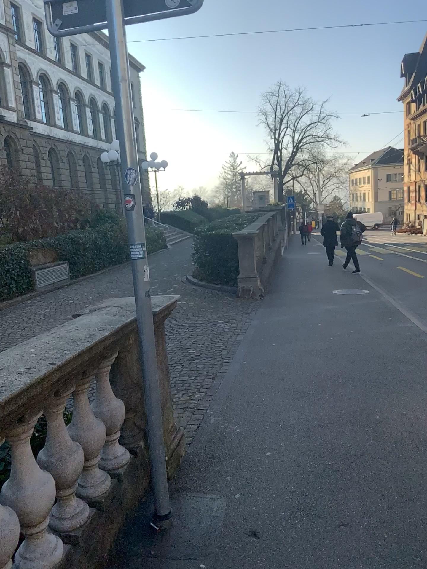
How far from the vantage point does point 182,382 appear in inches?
183

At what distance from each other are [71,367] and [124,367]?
1034mm

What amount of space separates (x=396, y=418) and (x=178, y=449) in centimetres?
168

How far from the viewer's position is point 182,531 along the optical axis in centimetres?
234

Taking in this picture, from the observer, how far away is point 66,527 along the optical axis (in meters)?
1.99

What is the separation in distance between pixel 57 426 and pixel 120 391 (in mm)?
955

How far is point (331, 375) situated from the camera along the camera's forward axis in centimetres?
451

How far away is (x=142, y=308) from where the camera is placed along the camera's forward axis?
2480 millimetres

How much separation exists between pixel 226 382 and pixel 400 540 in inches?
94.2

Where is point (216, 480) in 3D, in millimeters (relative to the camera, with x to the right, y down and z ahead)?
(19, 1192, 2789)

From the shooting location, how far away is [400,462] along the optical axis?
2.93 meters

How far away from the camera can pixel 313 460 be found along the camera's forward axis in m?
2.98

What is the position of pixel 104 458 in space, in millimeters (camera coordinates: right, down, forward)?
(-577, 960, 2523)

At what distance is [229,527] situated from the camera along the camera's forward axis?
237 cm

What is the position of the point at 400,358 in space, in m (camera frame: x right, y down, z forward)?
(1.97, 0.84, 4.97)

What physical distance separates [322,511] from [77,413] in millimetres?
1364

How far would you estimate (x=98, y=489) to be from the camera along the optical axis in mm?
2199
